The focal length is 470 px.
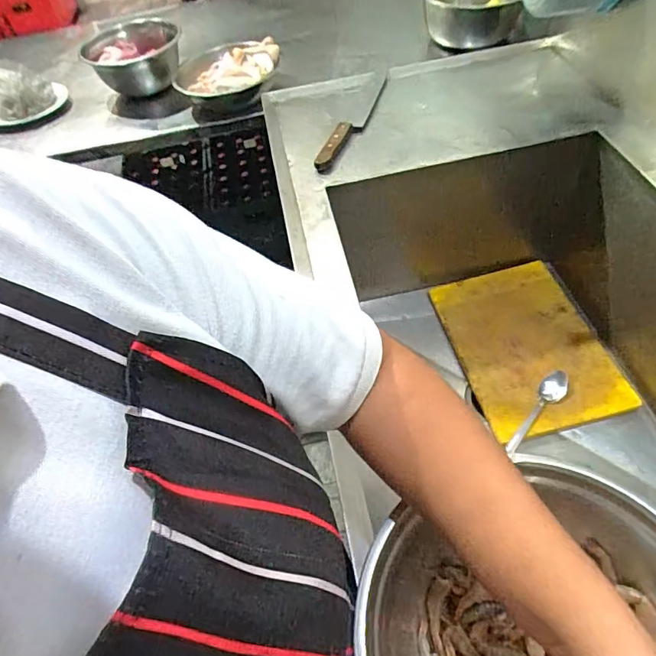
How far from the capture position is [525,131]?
0.86 m

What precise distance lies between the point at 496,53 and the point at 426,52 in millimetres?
293

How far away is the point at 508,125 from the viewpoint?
2.839 feet

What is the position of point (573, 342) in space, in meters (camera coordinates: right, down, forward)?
(0.459, 0.028, 0.882)

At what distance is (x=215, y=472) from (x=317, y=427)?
0.365ft

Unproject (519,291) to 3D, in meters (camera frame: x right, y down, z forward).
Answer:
(0.396, -0.075, 0.975)

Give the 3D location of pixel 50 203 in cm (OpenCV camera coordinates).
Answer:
(-9.9, -4.4, 16.8)

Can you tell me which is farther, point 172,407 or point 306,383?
point 306,383

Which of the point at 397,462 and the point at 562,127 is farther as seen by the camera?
the point at 562,127

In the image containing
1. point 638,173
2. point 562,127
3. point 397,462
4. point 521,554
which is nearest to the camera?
point 521,554

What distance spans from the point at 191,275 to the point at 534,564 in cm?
21.6

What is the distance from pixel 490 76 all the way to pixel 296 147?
47.3 cm

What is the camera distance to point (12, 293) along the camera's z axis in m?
0.15

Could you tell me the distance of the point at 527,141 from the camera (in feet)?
2.73

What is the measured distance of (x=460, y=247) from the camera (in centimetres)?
101.1

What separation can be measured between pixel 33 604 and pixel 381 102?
0.97 meters

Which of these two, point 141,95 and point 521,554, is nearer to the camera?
point 521,554

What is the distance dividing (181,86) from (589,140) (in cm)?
82.7

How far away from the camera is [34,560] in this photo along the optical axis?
0.452 ft

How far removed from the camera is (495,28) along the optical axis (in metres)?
1.09

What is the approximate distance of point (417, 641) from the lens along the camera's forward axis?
14.48 inches

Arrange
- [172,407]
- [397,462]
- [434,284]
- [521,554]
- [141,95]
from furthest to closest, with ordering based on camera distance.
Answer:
[141,95]
[434,284]
[397,462]
[521,554]
[172,407]

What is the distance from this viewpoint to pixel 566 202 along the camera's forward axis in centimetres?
92.7
